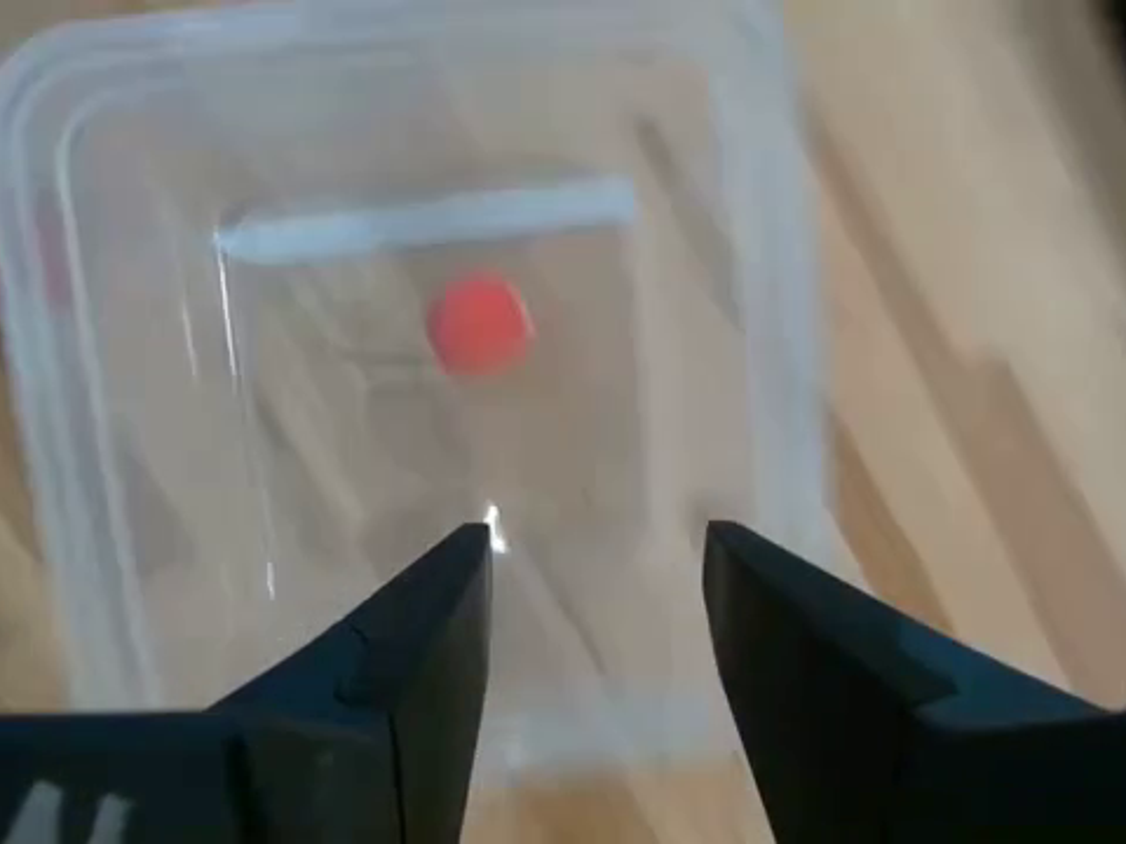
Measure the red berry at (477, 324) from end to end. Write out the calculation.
Actual span ≈ 2.8 cm
Endpoints: (435, 346), (521, 303)
Span in the image = √((521 − 435)² + (346 − 303)²) = 96 px
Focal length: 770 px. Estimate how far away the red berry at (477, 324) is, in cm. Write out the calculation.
Distance from the camera = focal length × actual span ÷ span in the image = 770 × 2.8 ÷ 96 = 22.5 cm
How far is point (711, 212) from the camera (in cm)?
22.5
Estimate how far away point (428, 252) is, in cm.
22.1
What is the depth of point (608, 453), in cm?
23.1
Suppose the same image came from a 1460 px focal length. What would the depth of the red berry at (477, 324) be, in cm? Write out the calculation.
Distance from the camera = focal length × actual span ÷ span in the image = 1460 × 2.8 ÷ 96 = 42.6 cm
